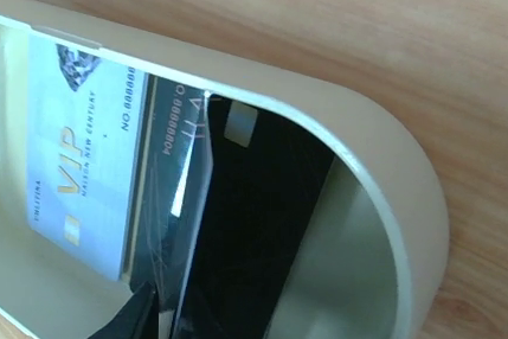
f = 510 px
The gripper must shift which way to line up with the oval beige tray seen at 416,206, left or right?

Right, judging by the image.

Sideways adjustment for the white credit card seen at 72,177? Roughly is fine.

About 4 cm to the left.

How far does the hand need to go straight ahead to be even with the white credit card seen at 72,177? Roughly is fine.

5 cm in the pointing direction.

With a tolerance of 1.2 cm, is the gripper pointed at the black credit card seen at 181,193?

no

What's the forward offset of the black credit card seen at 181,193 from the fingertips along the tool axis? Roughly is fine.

About 2 cm, forward only.

